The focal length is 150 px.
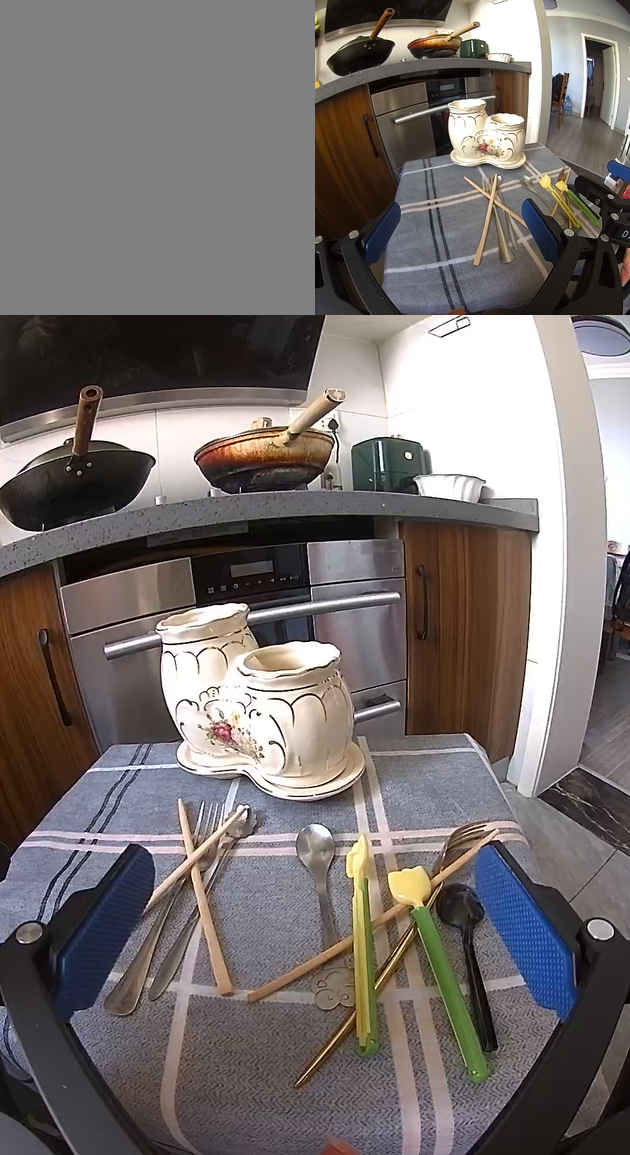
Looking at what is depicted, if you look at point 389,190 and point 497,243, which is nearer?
point 497,243

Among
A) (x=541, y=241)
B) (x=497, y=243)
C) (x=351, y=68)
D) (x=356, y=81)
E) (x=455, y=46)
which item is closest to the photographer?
(x=541, y=241)

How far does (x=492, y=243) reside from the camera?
0.193m

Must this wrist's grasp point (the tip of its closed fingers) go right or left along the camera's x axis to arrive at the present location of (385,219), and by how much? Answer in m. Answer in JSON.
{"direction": "left", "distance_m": 0.044}

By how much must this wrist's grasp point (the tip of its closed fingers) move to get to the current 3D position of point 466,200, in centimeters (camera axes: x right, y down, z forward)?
(0.0, 4.4, 14.2)

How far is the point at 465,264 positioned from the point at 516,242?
82 mm

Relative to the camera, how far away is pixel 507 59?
882 millimetres

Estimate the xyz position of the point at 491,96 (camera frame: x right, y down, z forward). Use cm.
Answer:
(9.5, -29.3, 67.2)

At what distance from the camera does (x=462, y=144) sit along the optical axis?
1.027 feet

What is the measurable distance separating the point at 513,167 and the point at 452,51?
0.742m

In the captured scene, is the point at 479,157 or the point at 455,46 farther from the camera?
the point at 455,46

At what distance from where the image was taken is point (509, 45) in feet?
2.944

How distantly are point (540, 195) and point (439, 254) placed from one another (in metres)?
0.213

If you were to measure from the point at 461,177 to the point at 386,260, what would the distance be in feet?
0.767

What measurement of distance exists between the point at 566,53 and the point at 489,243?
147.17 inches

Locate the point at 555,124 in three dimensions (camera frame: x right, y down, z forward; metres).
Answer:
(1.346, -0.519, 2.100)

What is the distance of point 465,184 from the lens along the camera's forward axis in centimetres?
31.2

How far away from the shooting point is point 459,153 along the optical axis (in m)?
0.340

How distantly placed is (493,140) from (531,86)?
2.986 feet

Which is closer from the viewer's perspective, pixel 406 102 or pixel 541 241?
pixel 541 241

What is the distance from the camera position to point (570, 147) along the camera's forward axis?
1.471 metres

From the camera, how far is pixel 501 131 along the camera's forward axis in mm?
290

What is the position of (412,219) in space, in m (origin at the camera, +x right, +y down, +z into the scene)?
(-0.104, 0.109, 0.230)

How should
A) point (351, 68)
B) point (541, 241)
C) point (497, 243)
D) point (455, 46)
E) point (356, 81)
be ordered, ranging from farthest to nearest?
point (455, 46), point (351, 68), point (356, 81), point (497, 243), point (541, 241)

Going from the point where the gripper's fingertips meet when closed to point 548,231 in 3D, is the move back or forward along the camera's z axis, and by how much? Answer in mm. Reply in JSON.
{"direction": "back", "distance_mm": 61}

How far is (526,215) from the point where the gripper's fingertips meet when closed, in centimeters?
5.9

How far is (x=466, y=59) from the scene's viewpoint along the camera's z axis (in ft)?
1.685
